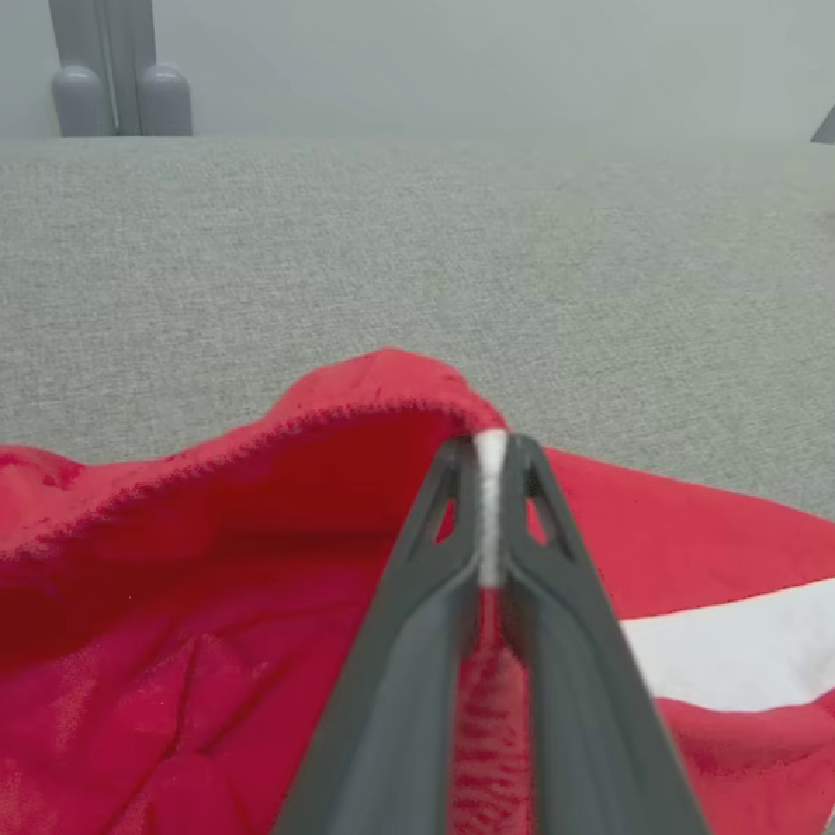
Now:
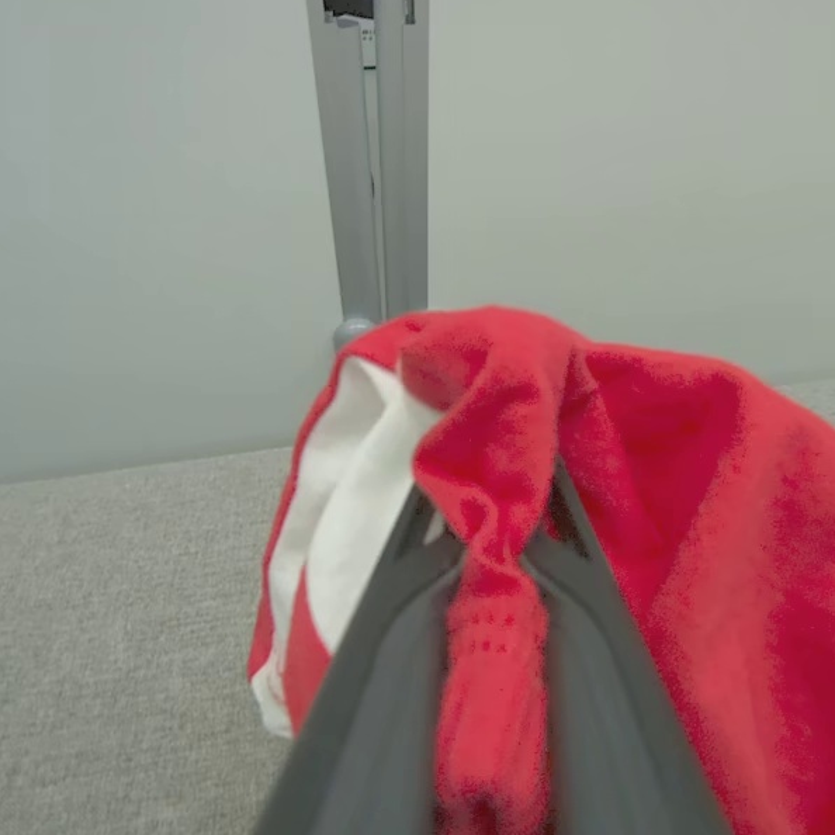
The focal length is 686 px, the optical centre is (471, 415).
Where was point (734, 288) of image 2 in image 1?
[472, 89]
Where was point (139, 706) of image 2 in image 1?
out of view
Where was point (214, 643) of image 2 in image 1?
out of view
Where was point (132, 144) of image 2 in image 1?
out of view
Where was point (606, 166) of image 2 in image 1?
out of view
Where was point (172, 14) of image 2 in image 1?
out of view
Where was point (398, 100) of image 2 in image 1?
out of view
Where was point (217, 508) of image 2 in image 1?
out of view
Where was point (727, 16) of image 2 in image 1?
out of view
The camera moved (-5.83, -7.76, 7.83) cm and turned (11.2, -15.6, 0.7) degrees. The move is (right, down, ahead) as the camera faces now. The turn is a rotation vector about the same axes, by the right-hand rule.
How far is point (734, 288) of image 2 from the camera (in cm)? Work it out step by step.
Same point in image 1: (472, 89)
Lens distortion: small
Without the rotation = (472, 89) rotated by (-11.2, 15.6, -0.7) degrees = (654, 232)
Parallax in x = 654 - 734 = -80 px
Pixels from centre = 654 - 471 = 183 px
Depth = (focal length * move right - pixels from centre * move ahead) / parallax = (686 * (-5.83) - 183 * 7.83) / (-80) = (-3999.38 - 1432.89) / (-80) = -5432.27 / (-80) = 67.9 cm
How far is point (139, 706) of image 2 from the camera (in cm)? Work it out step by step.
Same point in image 1: out of view, so can't triangulate
Depth: about 19.9 cm
